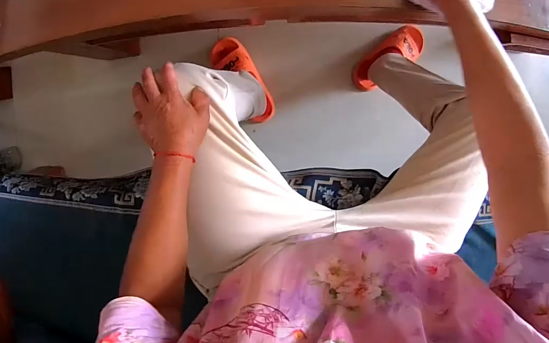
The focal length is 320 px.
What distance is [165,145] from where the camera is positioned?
1.315 ft

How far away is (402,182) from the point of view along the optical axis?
49.8 cm

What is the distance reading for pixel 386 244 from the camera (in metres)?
0.312

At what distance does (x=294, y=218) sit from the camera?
46.5cm

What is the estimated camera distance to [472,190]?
0.461m

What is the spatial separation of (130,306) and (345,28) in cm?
86.3

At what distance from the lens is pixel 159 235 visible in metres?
0.368

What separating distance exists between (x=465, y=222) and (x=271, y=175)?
1.113 feet

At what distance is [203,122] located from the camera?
419mm

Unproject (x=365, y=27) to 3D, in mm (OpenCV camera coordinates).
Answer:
(261, -413, 841)

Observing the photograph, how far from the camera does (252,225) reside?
0.448 m

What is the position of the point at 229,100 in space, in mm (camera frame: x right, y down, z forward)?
(-75, -117, 518)

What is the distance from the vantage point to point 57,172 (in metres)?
0.941

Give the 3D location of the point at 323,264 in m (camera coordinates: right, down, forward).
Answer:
(0.049, 0.094, 0.312)
